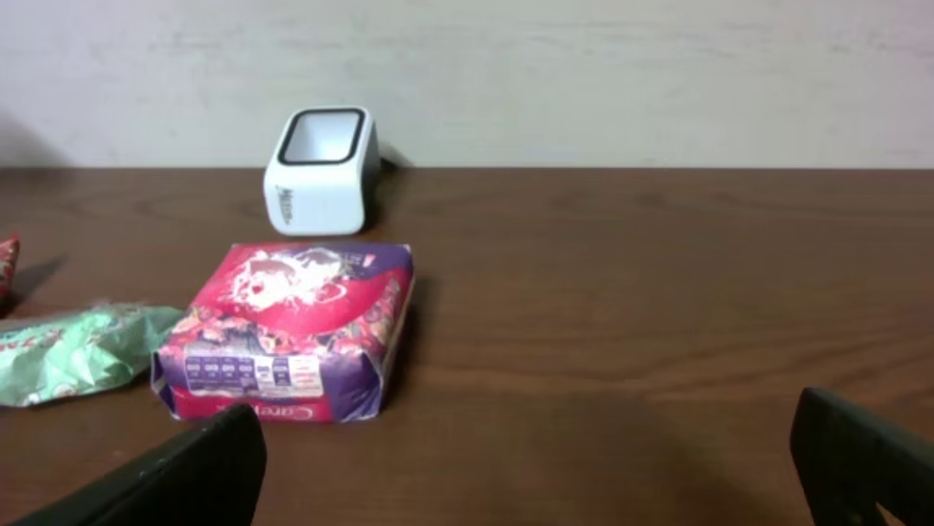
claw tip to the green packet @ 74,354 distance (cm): 33.3
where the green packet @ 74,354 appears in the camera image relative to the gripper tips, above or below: above
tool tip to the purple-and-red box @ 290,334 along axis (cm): 16.8
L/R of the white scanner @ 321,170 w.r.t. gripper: left
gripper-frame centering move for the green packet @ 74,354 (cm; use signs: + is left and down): [25.9, 10.9]
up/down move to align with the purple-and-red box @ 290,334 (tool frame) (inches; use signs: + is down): 3.4
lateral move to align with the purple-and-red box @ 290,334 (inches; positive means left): 4.8
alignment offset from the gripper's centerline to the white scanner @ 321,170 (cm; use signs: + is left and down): [17.2, 5.3]
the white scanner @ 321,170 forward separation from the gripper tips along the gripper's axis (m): 0.373
